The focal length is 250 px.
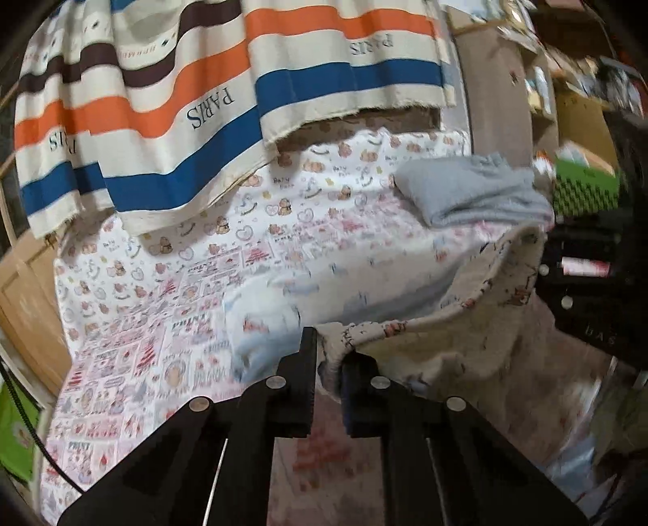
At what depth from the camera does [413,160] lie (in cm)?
51.0

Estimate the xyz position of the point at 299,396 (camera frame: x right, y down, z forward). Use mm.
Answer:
(-8, 43, 76)

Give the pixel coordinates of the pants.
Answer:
(442, 344)

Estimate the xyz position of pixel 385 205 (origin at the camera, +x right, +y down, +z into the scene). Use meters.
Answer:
(0.135, -0.138, 0.513)

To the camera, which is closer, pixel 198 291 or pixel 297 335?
pixel 297 335

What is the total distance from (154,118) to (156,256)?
0.274 meters

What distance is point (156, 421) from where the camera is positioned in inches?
6.15

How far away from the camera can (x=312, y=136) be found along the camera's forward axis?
0.544 metres

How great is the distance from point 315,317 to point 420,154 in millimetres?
536

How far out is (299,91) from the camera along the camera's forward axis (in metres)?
0.348

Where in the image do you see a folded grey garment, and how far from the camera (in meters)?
(474, 190), 0.345 meters

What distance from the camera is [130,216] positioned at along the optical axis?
321 mm

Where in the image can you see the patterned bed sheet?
(170, 291)

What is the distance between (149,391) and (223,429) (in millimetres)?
207

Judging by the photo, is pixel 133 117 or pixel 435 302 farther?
pixel 133 117

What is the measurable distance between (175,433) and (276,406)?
3.4 centimetres

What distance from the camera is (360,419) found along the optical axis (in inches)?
2.62

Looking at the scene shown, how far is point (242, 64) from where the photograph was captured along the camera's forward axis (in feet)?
1.065

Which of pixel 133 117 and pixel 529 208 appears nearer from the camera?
pixel 133 117

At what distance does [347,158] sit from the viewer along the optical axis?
489mm
